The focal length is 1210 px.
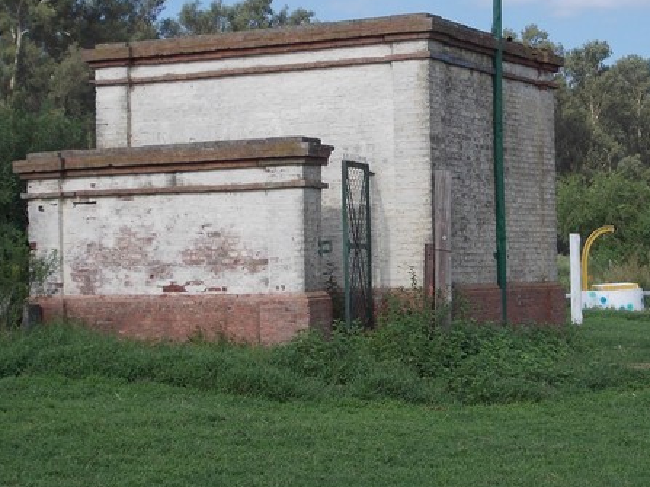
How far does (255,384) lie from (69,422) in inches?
102

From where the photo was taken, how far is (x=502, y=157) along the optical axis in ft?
58.5

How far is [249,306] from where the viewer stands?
1475 centimetres

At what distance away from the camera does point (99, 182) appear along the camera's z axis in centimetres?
1575

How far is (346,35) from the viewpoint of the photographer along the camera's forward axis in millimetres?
16635

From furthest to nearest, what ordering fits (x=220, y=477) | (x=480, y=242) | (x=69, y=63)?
(x=69, y=63), (x=480, y=242), (x=220, y=477)

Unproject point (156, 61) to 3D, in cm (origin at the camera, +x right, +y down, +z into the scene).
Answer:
(-249, -269, 1794)

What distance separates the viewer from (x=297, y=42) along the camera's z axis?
17.0m

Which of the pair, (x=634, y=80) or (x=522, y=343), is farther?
(x=634, y=80)

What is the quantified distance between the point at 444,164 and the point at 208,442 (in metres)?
7.55

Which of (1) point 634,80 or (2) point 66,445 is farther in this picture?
(1) point 634,80

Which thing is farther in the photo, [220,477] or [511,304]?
[511,304]

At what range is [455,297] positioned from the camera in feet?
52.9

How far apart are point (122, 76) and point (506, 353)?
7.44m

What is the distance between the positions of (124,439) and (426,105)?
780cm

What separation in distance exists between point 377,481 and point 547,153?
448 inches

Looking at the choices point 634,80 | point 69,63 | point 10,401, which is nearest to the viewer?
point 10,401

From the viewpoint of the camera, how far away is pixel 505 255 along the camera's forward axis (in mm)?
17938

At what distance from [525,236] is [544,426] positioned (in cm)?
778

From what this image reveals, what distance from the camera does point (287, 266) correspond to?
14.6 m

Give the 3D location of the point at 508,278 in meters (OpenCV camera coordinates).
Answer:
(2.79, 0.53, 18.30)

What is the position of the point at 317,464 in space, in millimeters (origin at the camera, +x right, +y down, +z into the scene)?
(-54, 1686, 9259)

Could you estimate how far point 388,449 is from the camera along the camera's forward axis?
9.89m
